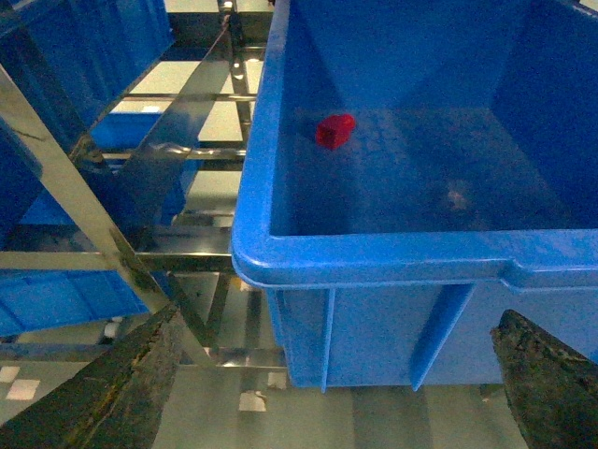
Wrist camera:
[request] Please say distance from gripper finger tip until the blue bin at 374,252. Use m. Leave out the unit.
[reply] 0.063
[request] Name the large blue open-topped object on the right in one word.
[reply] Bin
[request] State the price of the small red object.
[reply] I can't tell its price from the photo.
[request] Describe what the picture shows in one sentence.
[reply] A blue plastic bin holding one small red object sits on a metal rack, with other blue containers to the left and dark gripper parts at the bottom corners.
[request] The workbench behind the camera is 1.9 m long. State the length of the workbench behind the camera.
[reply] The workbench behind the camera is 1.9 m long.
